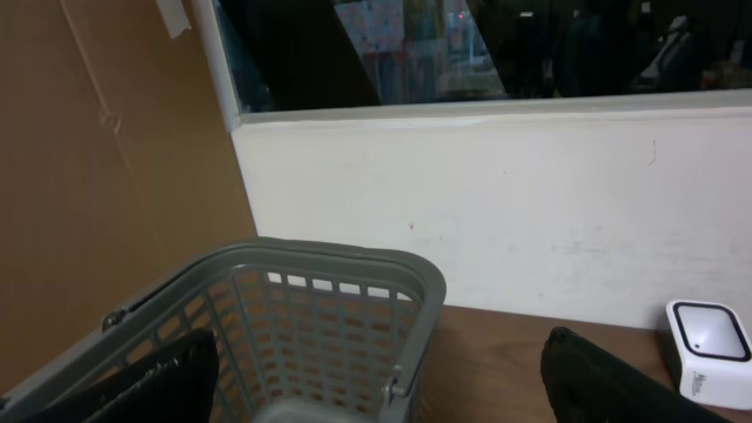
Query: How much more forward travel do the fingers need to be level with the grey basket at 320,311? (in inches)
Result: 11 inches
Query: Looking at the image, how far left or right of the fingertips is the grey basket at 320,311? (in inches)
Result: 3 inches to the left
